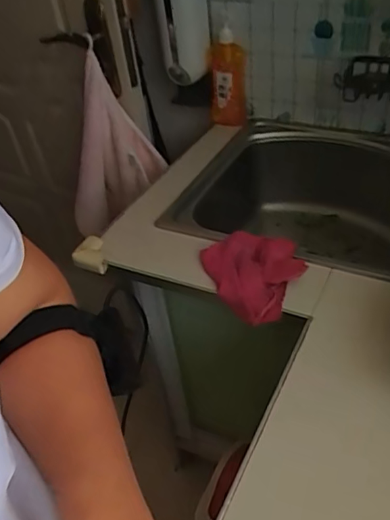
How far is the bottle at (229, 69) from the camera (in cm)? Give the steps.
Opposite edges: (226, 25), (227, 125)
Physical size ≈ 22.2 cm
Apparent size = √((227 - 226)² + (125 - 25)²) = 100 px
Focal length ≈ 500 px
Distance = focal length × physical size / apparent size = 500 × 22.2 / 100 = 111.0 cm
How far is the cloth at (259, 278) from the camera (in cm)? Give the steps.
Opposite edges: (230, 234), (279, 318)
Physical size ≈ 14.9 cm
Apparent size = √((279 - 230)² + (318 - 234)²) = 97 px
Distance = focal length × physical size / apparent size = 500 × 14.9 / 97 = 76.8 cm
